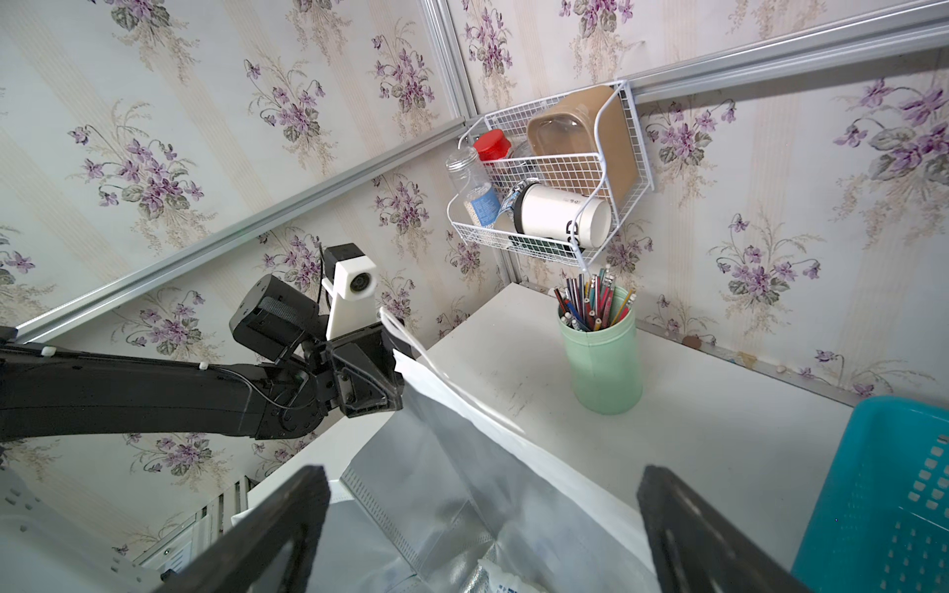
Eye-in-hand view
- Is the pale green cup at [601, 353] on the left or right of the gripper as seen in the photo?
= right
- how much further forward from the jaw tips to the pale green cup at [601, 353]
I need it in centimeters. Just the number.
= 30.3
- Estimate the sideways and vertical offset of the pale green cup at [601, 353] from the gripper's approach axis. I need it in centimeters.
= right: 16.1 / down: 17.5
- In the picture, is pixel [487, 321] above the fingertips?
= yes
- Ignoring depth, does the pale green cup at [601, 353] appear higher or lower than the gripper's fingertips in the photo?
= higher
